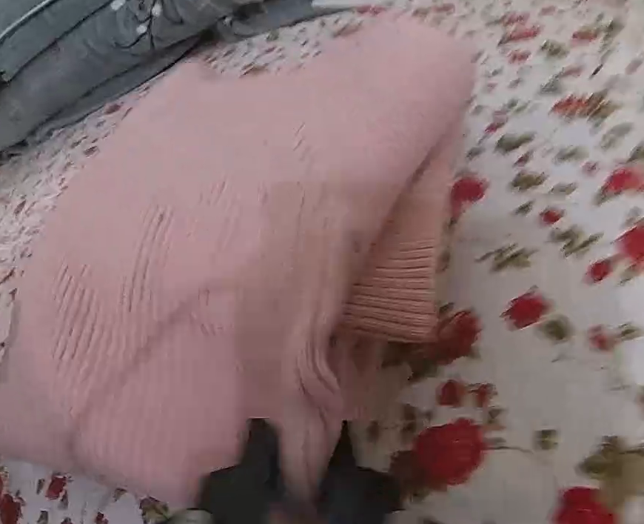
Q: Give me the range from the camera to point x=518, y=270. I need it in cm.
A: Depth: 14.8 cm.
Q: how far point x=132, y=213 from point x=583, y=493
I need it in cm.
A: Around 18.3 cm.
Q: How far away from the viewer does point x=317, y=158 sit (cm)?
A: Depth: 14.6 cm.
